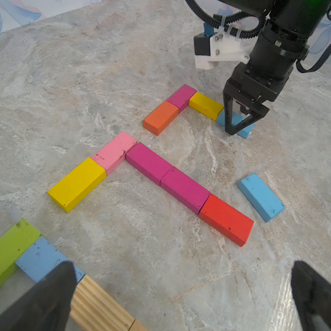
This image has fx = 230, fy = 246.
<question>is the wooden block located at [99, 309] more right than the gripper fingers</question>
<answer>no</answer>
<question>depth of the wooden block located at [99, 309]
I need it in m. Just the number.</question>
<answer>0.199</answer>
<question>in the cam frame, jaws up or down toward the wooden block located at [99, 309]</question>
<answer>down</answer>
